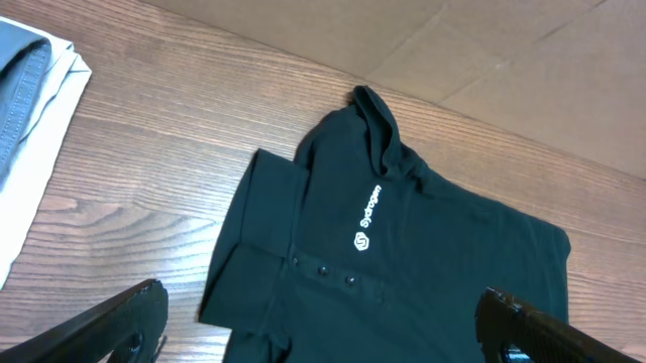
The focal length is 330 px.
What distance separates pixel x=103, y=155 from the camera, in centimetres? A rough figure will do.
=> 34 centimetres
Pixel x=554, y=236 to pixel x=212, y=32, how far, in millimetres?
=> 669 millimetres
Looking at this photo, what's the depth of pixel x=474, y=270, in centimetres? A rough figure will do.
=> 51 centimetres
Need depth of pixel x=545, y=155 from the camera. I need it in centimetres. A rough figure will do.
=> 67 centimetres
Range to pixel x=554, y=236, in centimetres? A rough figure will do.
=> 60 centimetres
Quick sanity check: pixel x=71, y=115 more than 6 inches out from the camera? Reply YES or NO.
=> YES
